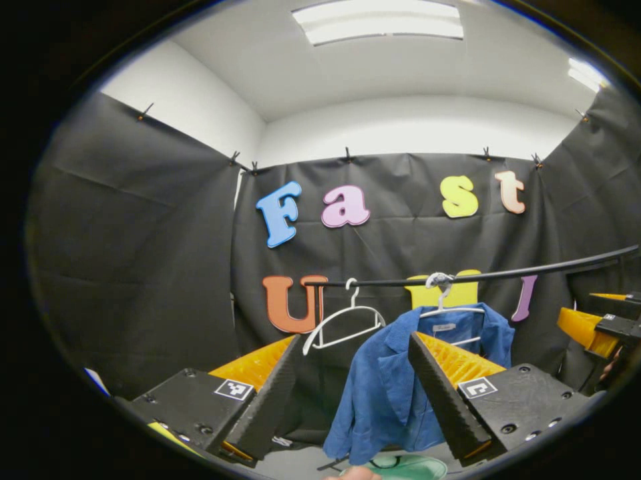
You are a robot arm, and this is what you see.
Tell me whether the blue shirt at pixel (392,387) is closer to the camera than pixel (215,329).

yes

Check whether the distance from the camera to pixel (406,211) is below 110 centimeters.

yes

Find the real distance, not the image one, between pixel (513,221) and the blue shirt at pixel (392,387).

926 millimeters

